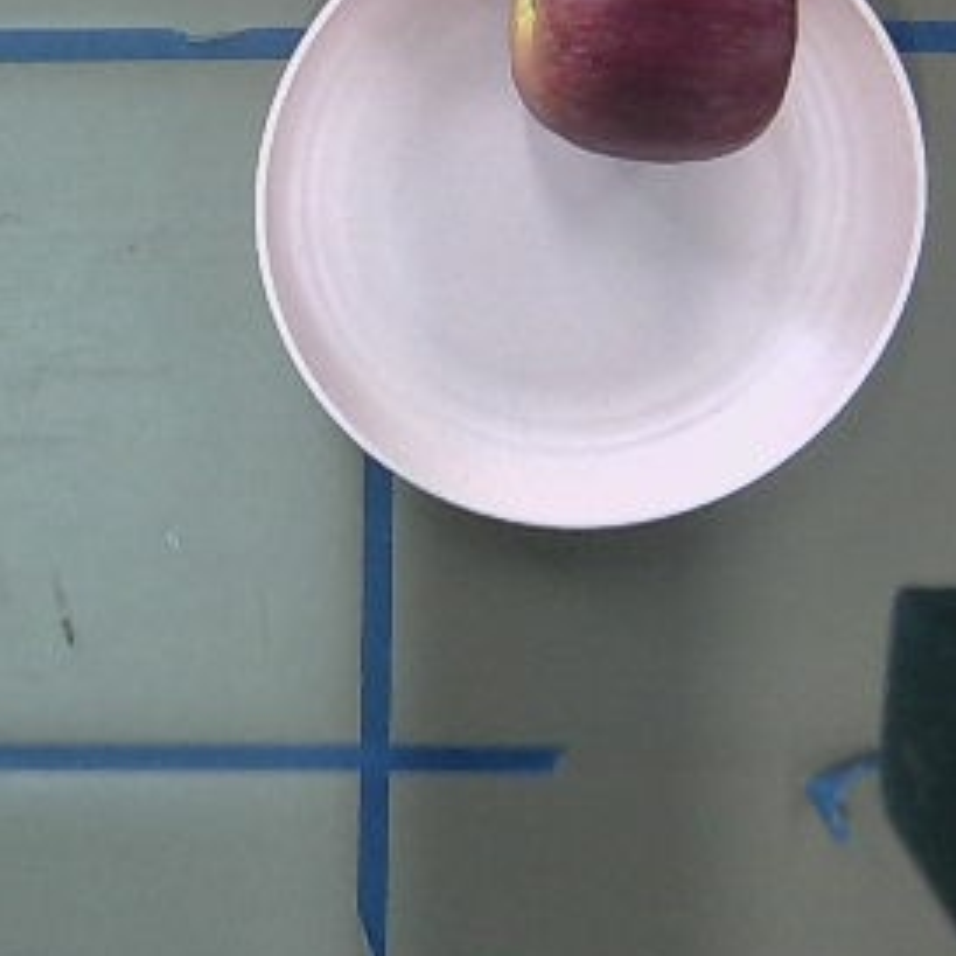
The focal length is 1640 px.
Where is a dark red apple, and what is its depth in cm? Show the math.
Position in the image: (653, 8)
Edges: (513, 21), (796, 21)
Apparent span = 796 − 513 = 283 px
Real span ≈ 7.4 cm
Distance from the camera = focal length × real span / apparent span = 1640 × 7.4 / 283 = 42.9 cm
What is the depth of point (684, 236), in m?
0.51
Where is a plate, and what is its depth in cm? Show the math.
Position in the image: (569, 334)
Edges: (282, 84), (897, 319)
Apparent span = √((897 − 282)² + (319 − 84)²) = 658 px
Real span ≈ 19.8 cm
Distance from the camera = focal length × real span / apparent span = 1640 × 19.8 / 658 = 49.3 cm
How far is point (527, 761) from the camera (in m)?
0.55
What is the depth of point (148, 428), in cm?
53.0
